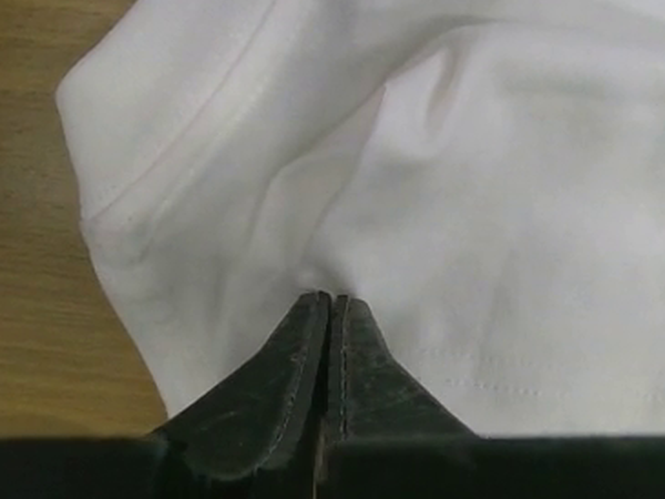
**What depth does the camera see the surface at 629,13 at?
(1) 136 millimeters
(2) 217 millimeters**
(1) 136 millimeters

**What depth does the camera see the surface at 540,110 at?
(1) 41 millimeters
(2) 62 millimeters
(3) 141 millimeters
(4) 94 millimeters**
(3) 141 millimeters

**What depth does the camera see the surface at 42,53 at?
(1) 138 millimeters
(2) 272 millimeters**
(1) 138 millimeters

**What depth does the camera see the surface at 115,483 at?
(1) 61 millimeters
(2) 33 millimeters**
(2) 33 millimeters

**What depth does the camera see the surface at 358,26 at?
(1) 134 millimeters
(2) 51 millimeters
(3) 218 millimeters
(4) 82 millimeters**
(1) 134 millimeters

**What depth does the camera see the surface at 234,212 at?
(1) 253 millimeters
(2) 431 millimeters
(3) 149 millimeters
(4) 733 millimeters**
(3) 149 millimeters

